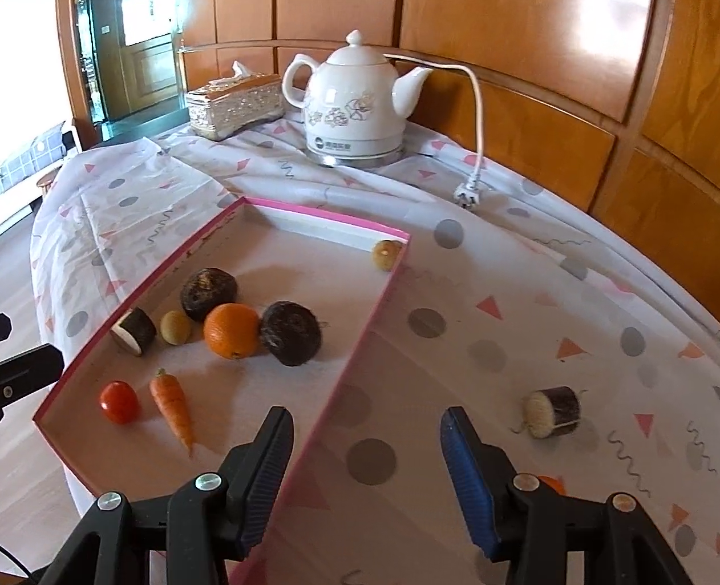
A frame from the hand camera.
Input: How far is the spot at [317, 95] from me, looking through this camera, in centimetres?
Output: It's 42.3 cm away.
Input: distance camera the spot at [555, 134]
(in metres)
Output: It's about 0.372 m away.
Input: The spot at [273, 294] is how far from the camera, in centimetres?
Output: About 28.5 cm.
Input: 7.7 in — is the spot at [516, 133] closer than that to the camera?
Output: No.
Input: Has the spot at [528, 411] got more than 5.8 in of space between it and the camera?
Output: Yes.
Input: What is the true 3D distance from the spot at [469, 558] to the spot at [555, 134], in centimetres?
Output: roughly 46.3 cm
